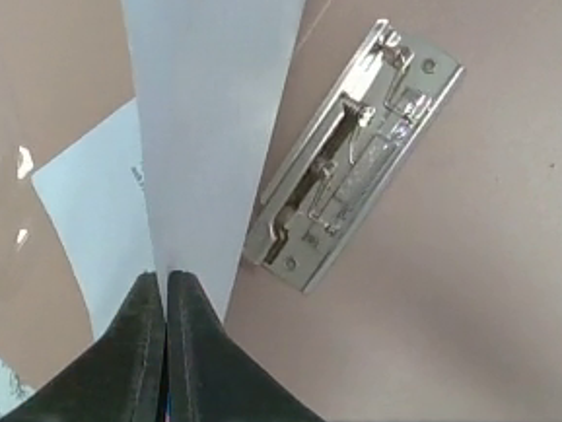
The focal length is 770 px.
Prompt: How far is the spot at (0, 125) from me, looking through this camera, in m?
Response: 0.328 meters

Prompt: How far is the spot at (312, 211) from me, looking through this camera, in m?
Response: 0.288 meters

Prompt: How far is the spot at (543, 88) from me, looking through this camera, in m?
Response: 0.271 meters

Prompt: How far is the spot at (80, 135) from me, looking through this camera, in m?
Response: 0.317 meters

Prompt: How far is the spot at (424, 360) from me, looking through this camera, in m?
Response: 0.278 meters

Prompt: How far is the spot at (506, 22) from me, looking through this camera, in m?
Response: 0.274 meters

